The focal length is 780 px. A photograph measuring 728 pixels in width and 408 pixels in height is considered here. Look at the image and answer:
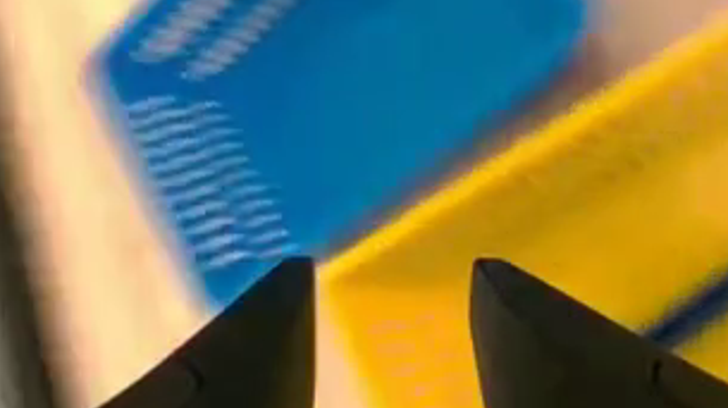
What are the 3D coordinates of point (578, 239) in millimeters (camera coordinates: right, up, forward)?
(67, -11, 248)

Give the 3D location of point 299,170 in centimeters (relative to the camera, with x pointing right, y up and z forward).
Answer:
(-2.5, 1.3, 29.8)

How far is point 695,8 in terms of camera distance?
240 millimetres

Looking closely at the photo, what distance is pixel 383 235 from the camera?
0.221 m

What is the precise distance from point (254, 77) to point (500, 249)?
12.4cm

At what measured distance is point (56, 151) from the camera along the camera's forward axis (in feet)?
1.205

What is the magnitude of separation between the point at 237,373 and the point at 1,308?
1.069 feet

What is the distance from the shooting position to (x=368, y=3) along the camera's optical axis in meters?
0.289

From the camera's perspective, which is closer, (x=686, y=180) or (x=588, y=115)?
(x=588, y=115)

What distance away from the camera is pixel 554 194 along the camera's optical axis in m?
0.232

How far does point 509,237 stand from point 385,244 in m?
0.048

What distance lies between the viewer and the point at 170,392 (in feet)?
0.225

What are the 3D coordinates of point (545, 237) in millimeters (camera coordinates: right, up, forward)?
(58, -10, 251)

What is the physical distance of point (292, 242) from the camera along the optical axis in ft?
0.966

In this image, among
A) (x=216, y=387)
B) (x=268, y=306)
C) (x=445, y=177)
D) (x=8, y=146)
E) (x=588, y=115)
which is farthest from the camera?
(x=8, y=146)

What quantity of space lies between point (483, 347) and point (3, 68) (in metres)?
0.365

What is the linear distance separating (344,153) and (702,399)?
22.8cm

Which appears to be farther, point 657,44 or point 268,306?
point 657,44

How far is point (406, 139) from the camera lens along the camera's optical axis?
278 millimetres

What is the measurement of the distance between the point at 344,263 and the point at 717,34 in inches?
4.46

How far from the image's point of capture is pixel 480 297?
0.101 meters

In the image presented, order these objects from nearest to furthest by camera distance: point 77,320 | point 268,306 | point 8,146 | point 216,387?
point 216,387 → point 268,306 → point 77,320 → point 8,146

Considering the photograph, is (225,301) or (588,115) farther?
(225,301)
